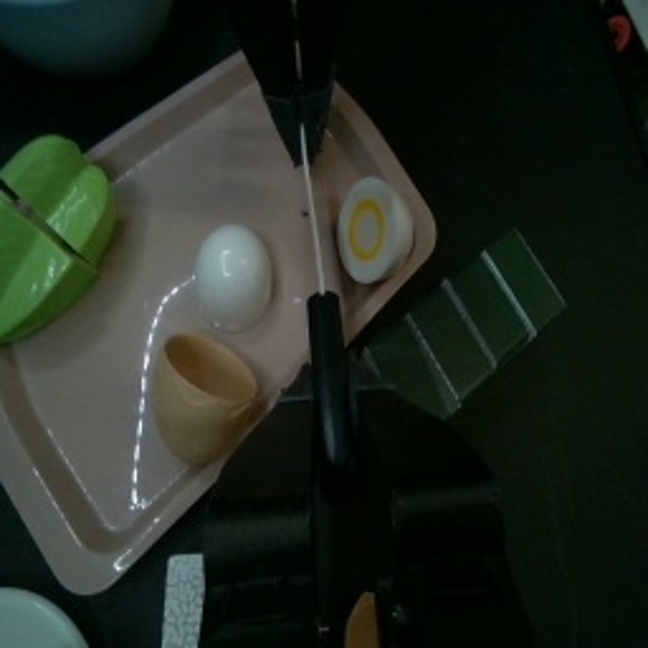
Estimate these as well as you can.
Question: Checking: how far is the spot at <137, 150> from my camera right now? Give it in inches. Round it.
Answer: Its depth is about 9 inches.

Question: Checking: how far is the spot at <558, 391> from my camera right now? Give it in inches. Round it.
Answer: Its depth is about 8 inches.

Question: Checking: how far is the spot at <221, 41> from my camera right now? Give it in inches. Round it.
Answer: Its depth is about 10 inches.

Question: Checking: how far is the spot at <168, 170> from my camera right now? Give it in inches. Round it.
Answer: Its depth is about 9 inches.

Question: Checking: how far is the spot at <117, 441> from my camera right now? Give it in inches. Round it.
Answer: Its depth is about 7 inches.

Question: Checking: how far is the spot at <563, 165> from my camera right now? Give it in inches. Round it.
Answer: Its depth is about 10 inches.

